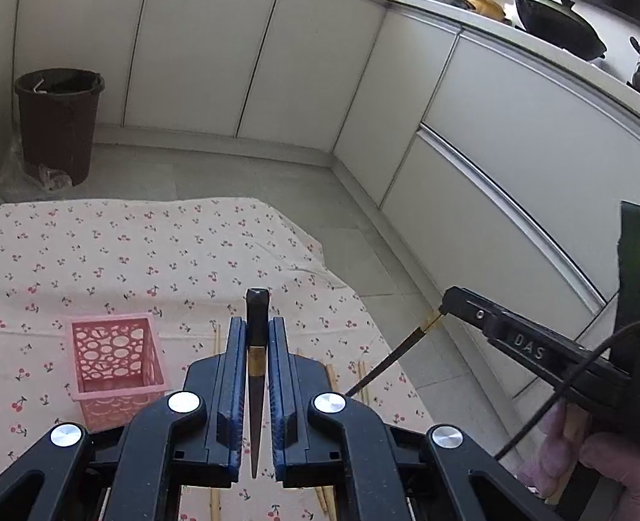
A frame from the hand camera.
* **the pink basket at (114, 367) distance from lens:** 31 centimeters
* **range delta the point at (236, 102) minus the point at (112, 73):** 25 centimeters
* **the tabletop at (113, 254) distance to camera:** 44 centimeters
* **closer one (the point at (16, 274), the point at (87, 321)):** the point at (87, 321)
